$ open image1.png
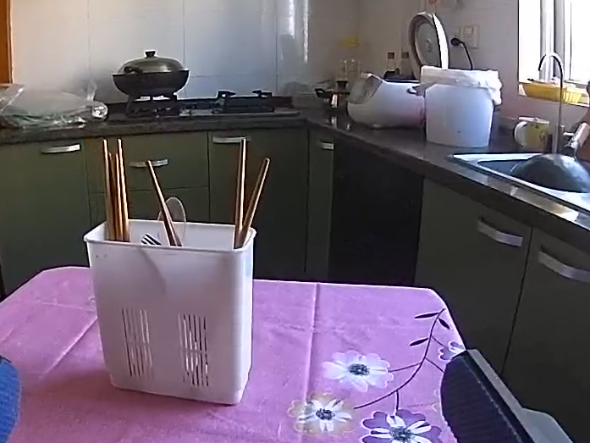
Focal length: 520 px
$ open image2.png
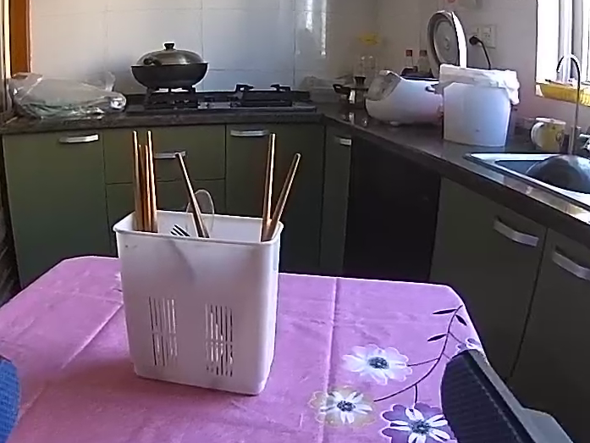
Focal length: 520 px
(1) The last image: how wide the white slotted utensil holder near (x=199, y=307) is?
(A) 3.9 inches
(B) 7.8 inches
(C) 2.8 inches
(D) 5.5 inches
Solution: D
